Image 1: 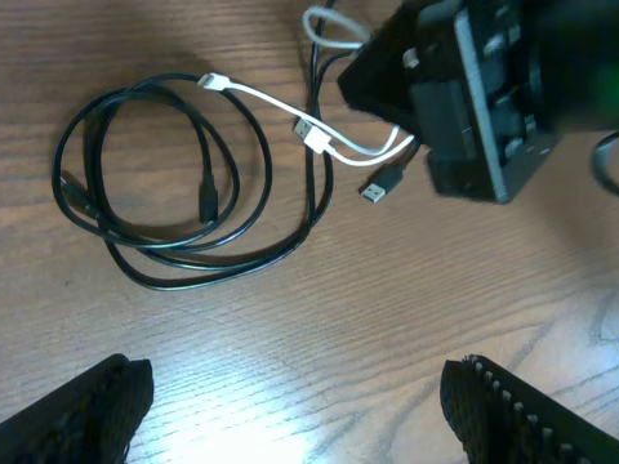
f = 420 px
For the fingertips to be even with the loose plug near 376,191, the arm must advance 22 cm.
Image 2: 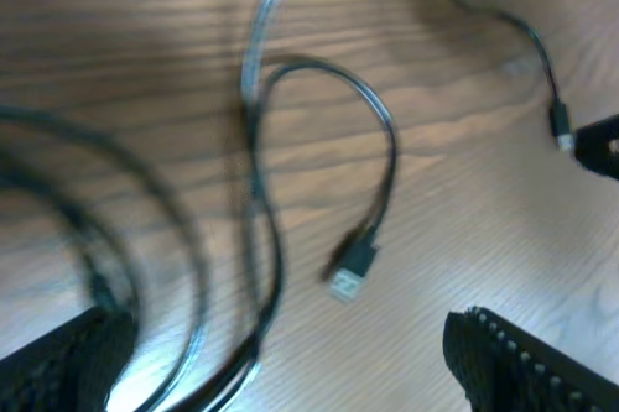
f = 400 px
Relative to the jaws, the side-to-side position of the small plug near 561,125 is 23 cm to the right.
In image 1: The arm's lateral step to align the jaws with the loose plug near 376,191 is 6 cm to the right.
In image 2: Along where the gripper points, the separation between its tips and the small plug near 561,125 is 26 cm.
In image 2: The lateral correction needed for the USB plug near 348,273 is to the right.
